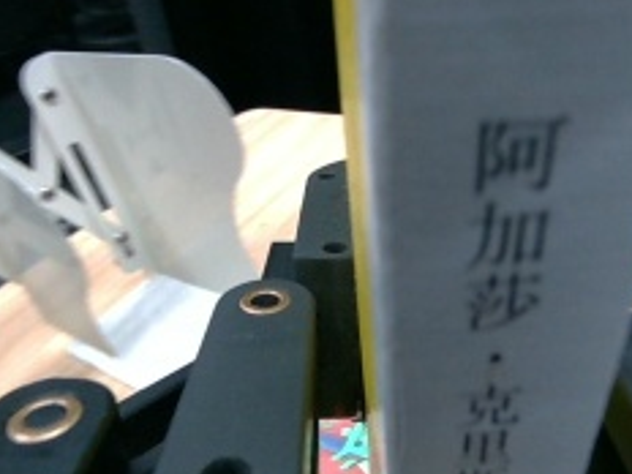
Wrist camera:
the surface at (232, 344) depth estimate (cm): 7.0
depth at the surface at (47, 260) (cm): 31.6
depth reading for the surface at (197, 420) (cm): 5.9
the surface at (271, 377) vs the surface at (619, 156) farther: surface at (271, 377)
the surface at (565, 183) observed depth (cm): 4.0
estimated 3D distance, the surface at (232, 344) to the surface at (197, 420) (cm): 1.2
